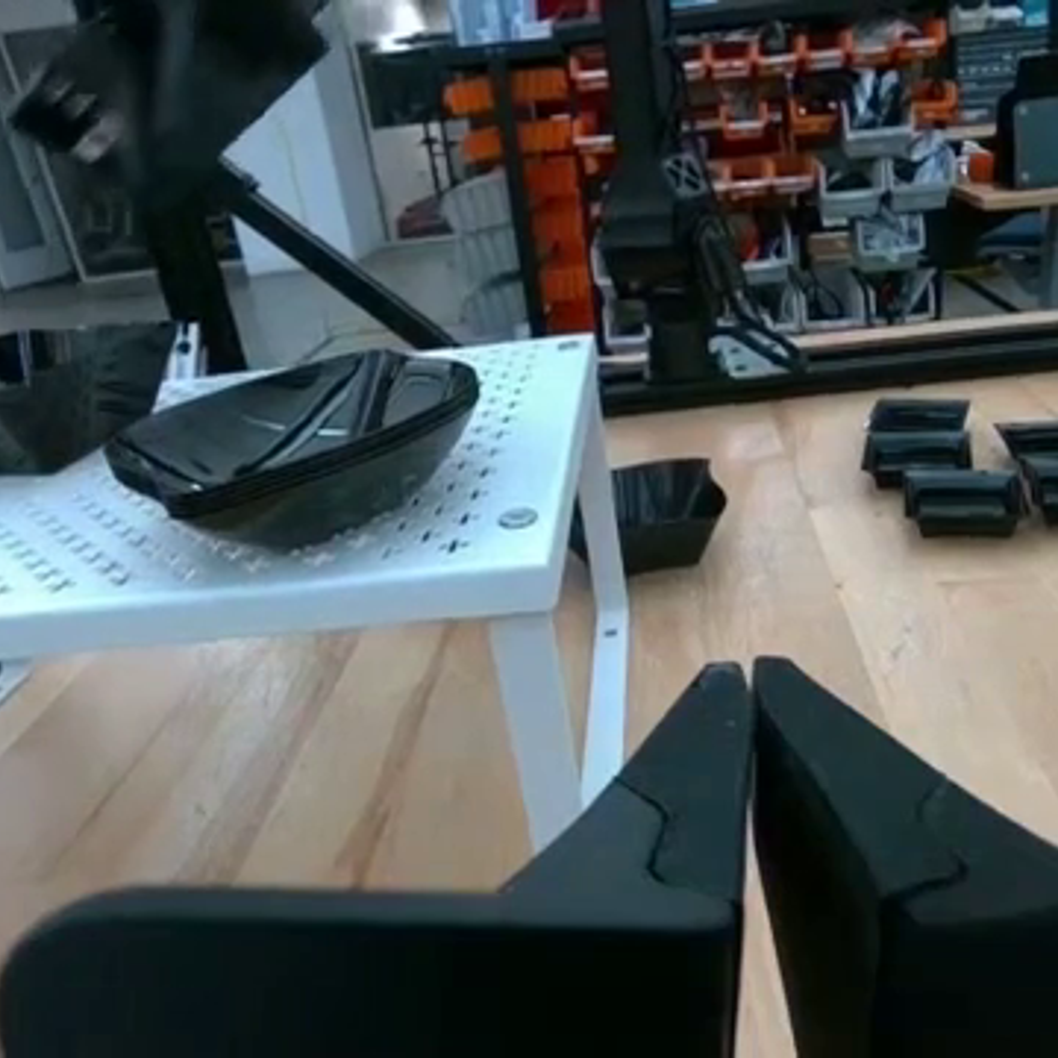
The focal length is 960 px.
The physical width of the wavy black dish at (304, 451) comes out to 7.7 cm.
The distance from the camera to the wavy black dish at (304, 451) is 21.2 cm.
